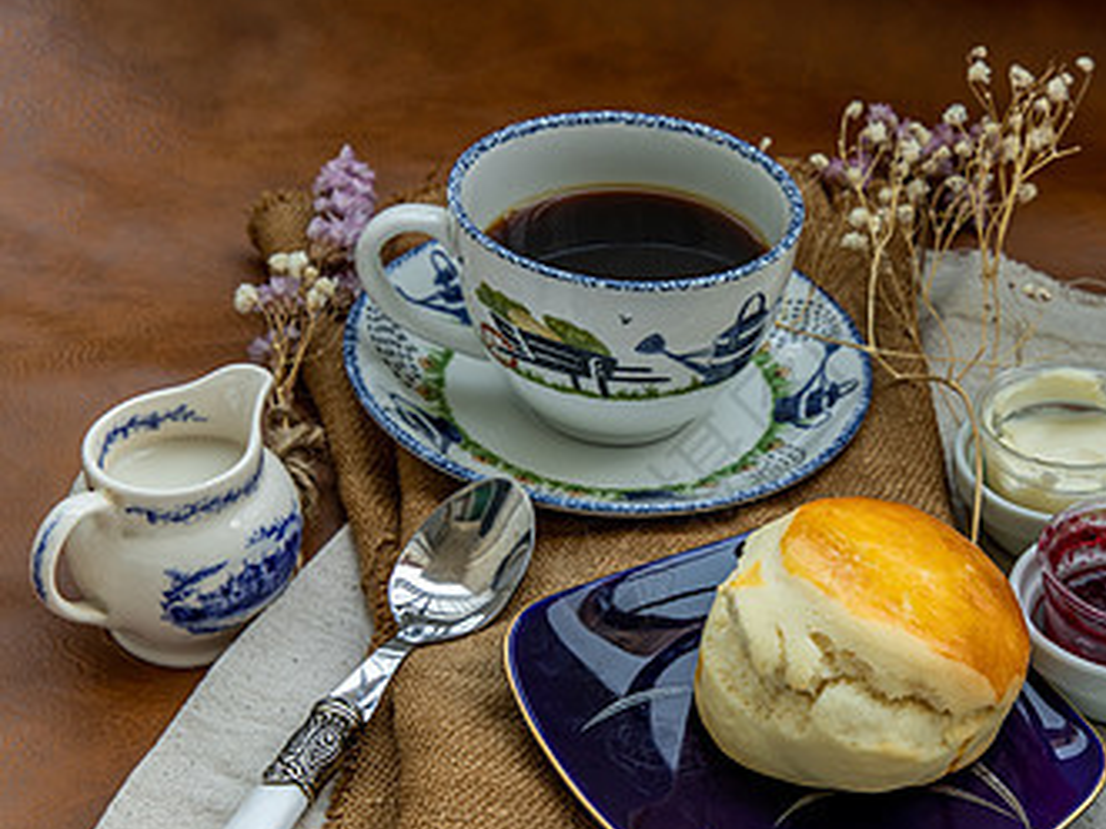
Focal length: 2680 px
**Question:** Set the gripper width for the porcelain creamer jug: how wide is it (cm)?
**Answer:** 7.2 cm

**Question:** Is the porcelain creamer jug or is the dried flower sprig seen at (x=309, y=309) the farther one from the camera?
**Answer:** The dried flower sprig

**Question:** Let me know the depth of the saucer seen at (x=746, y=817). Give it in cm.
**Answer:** 59.3 cm

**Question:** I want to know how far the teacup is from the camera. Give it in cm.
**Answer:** 67.8 cm

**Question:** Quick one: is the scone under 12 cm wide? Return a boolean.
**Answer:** True

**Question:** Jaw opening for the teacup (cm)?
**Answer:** 8.4 cm

